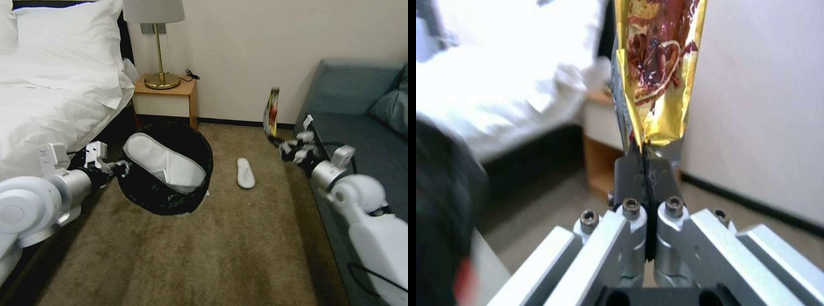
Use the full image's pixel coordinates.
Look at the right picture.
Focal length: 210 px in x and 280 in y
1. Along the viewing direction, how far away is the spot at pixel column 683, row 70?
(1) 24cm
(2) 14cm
(2)
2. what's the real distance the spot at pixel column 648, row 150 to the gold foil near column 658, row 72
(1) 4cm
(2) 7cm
(1)
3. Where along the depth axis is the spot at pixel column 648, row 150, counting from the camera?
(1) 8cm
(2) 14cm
(2)
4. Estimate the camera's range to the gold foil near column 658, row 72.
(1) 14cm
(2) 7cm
(1)
